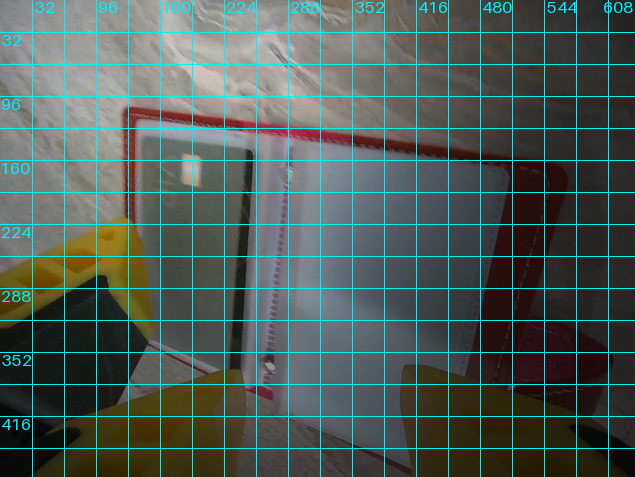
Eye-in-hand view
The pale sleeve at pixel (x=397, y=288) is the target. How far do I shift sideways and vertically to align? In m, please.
right: 0.024; up: 0.005

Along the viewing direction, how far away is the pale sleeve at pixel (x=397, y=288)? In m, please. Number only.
0.123

